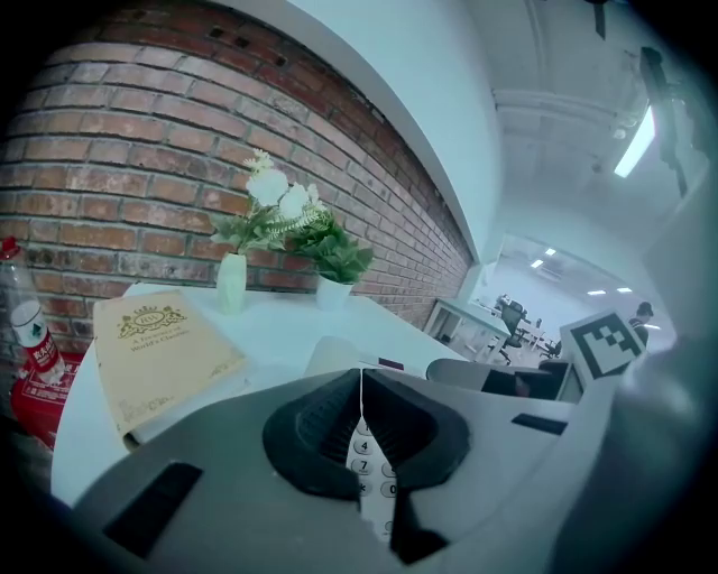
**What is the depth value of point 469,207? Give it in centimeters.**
104.1 cm

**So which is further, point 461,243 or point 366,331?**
point 461,243

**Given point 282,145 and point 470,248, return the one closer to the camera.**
point 282,145

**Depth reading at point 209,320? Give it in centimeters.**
25.9 cm

